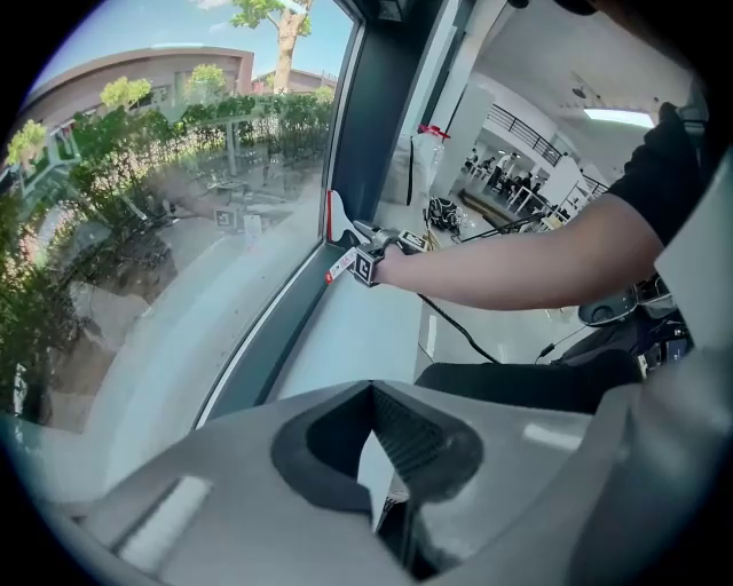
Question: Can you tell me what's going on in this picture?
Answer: A person in a dark short-sleeved top reaches toward the bottom corner of a large window with a handheld device, with greenery outside and a bright indoor space behind them.

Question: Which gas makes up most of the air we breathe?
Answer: Nitrogen

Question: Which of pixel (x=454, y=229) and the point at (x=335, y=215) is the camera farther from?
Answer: Pixel (x=454, y=229).

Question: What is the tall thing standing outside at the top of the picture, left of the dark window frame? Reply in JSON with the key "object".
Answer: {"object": "tree"}

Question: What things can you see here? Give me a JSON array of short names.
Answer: ["window", "dark window frame", "tree", "hedge", "building", "person's arm", "handheld device with black-and-white markers", "white ledge", "black cable", "ceiling light", "railing", "people in the background", "gripper"]

